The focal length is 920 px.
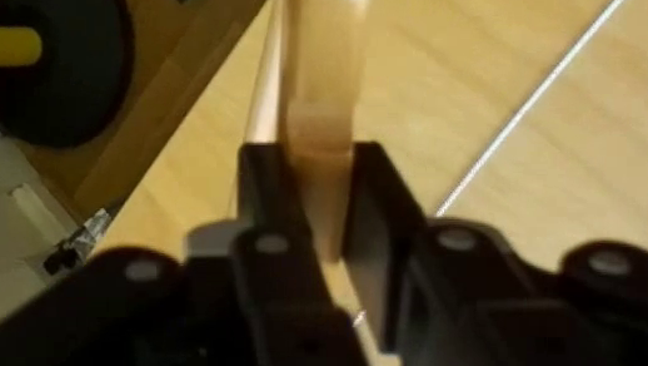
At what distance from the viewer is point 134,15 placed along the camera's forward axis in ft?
4.739

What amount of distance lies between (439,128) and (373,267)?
0.320 metres

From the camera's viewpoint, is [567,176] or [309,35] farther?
[567,176]

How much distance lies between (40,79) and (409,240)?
4.851 ft

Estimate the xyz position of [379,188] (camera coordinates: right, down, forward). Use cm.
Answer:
(0.8, 0.1, 15.2)

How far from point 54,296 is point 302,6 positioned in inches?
2.40

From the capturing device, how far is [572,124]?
439 mm

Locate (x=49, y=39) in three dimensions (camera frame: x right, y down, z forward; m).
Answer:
(-0.463, -0.241, 1.495)

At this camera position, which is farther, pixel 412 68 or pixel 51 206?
pixel 51 206

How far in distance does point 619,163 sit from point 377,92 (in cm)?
11.5

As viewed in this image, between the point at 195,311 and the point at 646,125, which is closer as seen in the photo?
the point at 195,311

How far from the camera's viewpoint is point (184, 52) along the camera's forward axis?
4.647ft

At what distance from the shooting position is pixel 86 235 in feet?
4.693

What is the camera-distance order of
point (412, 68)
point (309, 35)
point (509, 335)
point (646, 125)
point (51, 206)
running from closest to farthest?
1. point (509, 335)
2. point (309, 35)
3. point (646, 125)
4. point (412, 68)
5. point (51, 206)

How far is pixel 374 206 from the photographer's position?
149 mm

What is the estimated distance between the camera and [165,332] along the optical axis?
0.118 m

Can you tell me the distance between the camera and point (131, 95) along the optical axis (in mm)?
1469

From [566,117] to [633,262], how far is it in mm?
318

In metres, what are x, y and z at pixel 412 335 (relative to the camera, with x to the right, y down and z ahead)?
(0.012, 0.021, 0.138)

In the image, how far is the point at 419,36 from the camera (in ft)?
1.514

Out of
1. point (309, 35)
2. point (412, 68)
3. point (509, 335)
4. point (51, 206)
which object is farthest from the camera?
point (51, 206)

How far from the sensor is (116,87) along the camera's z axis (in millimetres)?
1449

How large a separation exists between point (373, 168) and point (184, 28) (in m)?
1.294
